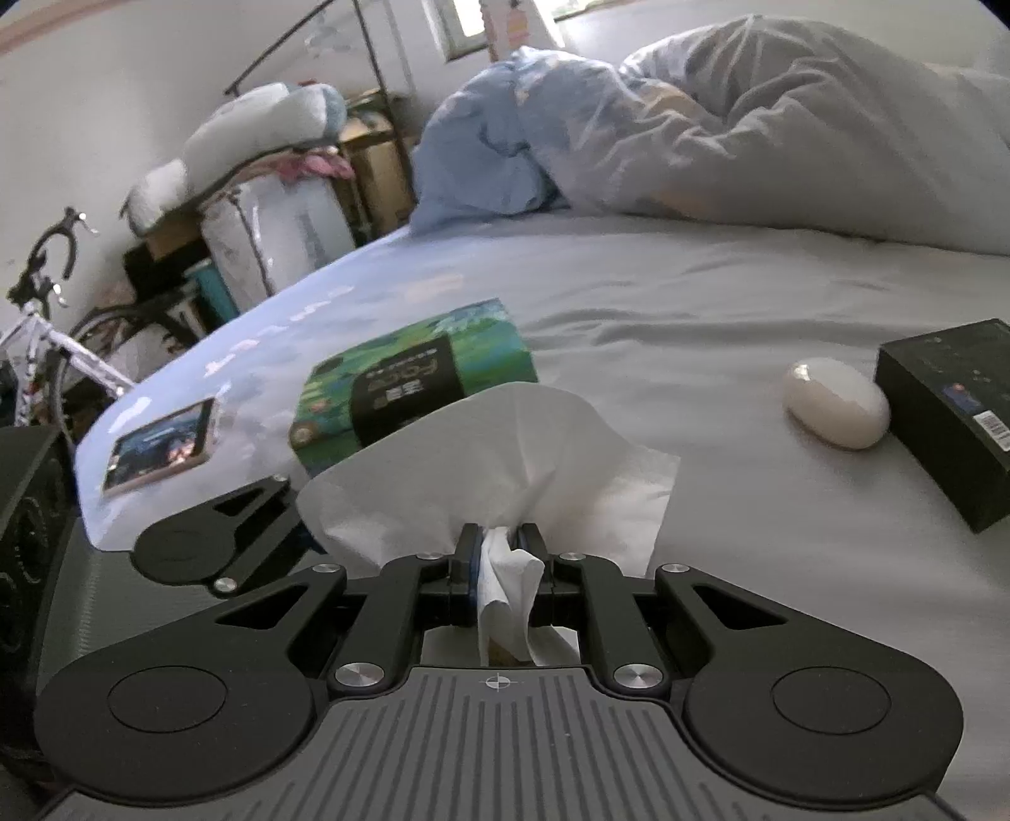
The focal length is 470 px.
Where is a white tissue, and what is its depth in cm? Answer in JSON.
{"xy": [505, 455], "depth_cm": 13.7}
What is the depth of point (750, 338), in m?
0.264
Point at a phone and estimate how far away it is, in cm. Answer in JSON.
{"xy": [158, 452], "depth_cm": 35.7}
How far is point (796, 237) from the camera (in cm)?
39.0
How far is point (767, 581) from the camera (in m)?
0.143
